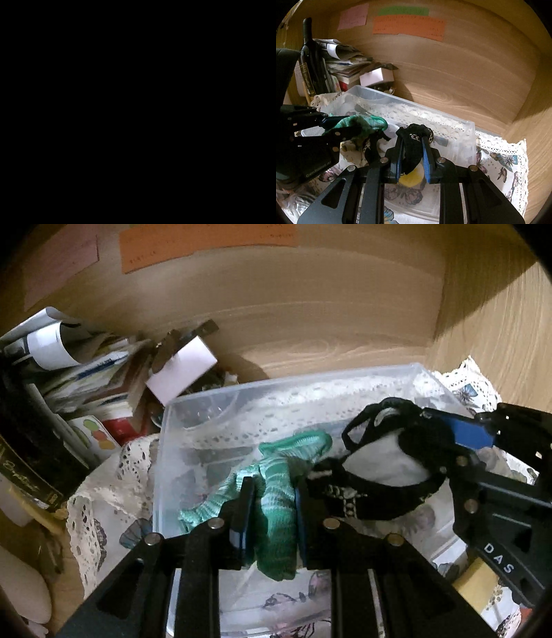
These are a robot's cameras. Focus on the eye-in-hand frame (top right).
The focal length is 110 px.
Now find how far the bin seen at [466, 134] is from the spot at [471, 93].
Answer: 14.7 cm.
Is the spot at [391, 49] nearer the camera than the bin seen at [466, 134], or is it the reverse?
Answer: The bin seen at [466, 134].
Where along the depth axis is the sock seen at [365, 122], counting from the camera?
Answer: 15.3 cm.
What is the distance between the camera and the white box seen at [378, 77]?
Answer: 24.1 cm.
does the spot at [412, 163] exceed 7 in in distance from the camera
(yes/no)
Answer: No.
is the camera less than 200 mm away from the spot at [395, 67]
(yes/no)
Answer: No.
